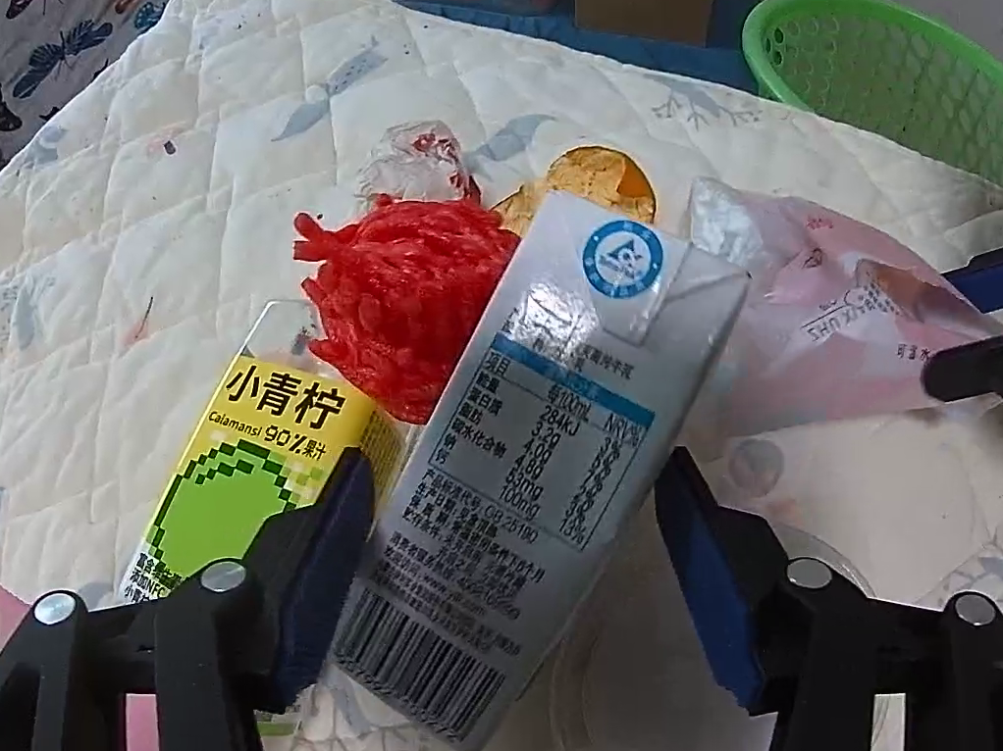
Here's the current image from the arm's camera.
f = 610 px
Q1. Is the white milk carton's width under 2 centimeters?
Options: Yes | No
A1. No

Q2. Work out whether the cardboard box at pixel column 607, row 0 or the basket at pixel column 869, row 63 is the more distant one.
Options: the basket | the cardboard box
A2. the cardboard box

